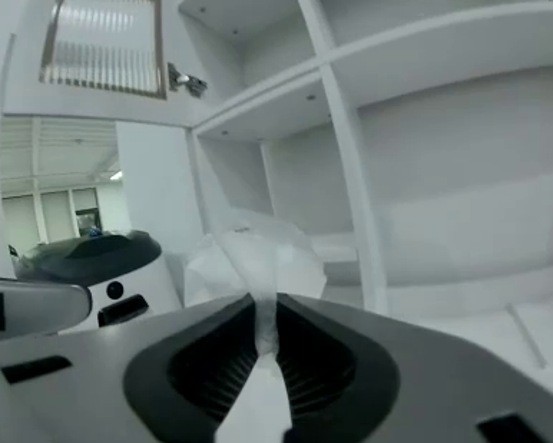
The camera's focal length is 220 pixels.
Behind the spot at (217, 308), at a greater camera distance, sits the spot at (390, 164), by 26.2 cm.
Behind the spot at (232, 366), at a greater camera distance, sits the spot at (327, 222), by 36.7 cm.
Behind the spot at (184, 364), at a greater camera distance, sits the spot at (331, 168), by 36.5 cm.
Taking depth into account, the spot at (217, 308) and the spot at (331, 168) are 39.0 cm apart.
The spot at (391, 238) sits 38.3 cm from the camera.
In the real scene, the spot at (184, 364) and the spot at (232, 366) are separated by 3.4 cm, point to point.
